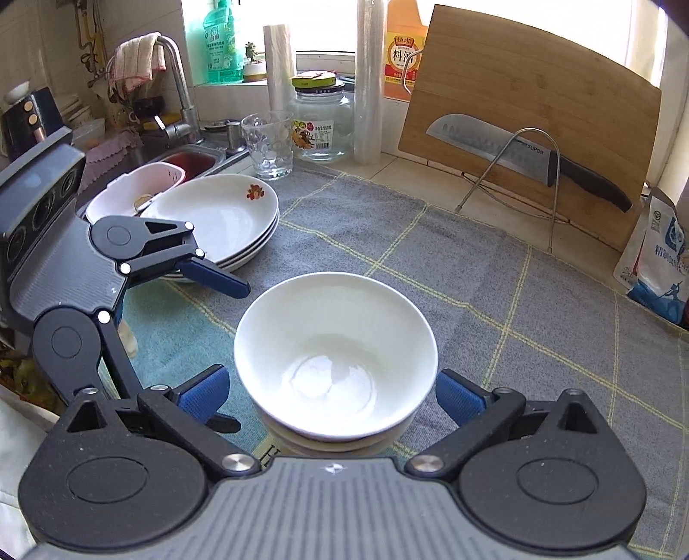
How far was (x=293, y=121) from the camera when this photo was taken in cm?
43.5

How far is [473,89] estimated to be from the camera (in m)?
0.337

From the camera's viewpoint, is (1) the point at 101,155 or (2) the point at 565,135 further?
(1) the point at 101,155

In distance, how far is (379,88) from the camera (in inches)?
16.40

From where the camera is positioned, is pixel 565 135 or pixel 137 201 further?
pixel 137 201

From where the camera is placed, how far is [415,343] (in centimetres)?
18.7

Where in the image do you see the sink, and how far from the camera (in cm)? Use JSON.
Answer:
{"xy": [198, 161], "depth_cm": 58.8}

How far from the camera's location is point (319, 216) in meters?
0.409

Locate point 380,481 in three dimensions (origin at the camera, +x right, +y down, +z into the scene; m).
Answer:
(0.008, 0.033, 0.049)

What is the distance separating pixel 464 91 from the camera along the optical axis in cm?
34.5

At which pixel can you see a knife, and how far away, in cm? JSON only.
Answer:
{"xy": [526, 160], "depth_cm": 33.2}

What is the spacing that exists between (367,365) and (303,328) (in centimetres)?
4.8

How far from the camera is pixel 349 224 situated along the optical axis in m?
0.388

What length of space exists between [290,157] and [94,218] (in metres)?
0.406

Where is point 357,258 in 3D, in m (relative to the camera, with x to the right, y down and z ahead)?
(0.027, -0.041, 0.356)

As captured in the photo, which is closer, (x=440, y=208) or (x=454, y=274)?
(x=454, y=274)

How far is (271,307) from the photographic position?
0.647ft

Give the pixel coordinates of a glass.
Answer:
(269, 144)

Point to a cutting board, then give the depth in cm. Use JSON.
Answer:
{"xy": [530, 121], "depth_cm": 31.4}

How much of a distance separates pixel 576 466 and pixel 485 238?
383 mm

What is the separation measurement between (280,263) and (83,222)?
21.5 centimetres

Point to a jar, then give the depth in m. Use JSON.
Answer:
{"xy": [319, 121], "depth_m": 0.456}
